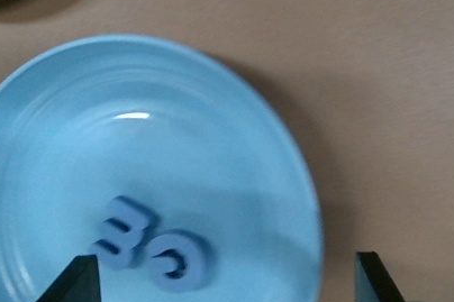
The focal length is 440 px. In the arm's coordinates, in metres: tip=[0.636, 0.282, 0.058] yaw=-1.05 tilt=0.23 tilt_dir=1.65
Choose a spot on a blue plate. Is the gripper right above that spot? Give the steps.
Blue plate: at (112, 127)
Going straight down, the gripper lands at: (257, 218)
Gap right in the picture ≈ -0.078 m
Gap up in the picture ≈ 0.046 m
Picture right, in the arm's axes = (cos(yaw), sin(yaw)) = (cos(-1.05), sin(-1.05)) = (0.498, -0.867)
Picture up, in the arm's axes = (-sin(yaw), cos(yaw)) = (0.867, 0.498)
Move = gap right · picture right + gap up · picture up = -0.078 · (0.498, -0.867) + 0.046 · (0.867, 0.498) = (0.001, 0.091) m
New position = tip + move = (0.636, 0.282) + (0.001, 0.091) = (0.637, 0.373) m
Length of the move = √(0.001² + 0.091²) = 0.091 m
Lined up (within 0.02 m)? 0.091 ≥ 0.02, so no
